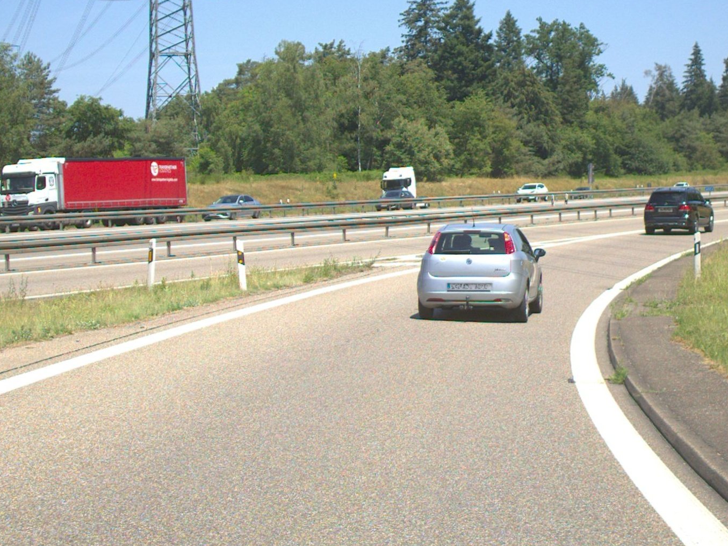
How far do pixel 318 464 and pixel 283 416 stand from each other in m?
2.94

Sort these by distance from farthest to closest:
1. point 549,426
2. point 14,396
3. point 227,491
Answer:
point 14,396 > point 549,426 > point 227,491

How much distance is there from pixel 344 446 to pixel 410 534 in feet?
12.0

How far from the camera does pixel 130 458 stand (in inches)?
479

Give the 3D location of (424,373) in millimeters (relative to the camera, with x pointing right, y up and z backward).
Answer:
(632, -1050, -19399)

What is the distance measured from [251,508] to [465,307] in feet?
53.5

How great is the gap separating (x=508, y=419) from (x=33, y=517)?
20.6ft

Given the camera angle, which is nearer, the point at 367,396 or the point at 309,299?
the point at 367,396

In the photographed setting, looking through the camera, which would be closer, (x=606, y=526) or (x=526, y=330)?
(x=606, y=526)

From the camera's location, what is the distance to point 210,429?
14.1m

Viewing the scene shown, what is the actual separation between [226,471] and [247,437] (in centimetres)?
192

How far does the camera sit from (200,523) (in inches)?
379

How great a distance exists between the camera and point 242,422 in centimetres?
1452

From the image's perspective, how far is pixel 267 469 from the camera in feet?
38.7

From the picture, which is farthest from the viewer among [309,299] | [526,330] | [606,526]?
[309,299]

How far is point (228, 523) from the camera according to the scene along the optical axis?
9723 millimetres

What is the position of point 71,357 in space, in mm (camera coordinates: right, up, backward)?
(-3200, -923, -20214)

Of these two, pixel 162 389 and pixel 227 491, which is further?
pixel 162 389

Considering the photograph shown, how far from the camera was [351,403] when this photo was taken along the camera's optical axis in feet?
53.5

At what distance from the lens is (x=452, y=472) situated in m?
11.9

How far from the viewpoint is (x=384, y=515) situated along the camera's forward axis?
10179 millimetres

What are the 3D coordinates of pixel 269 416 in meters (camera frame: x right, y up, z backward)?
(-0.77, -1.17, -15.10)

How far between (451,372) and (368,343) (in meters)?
3.84
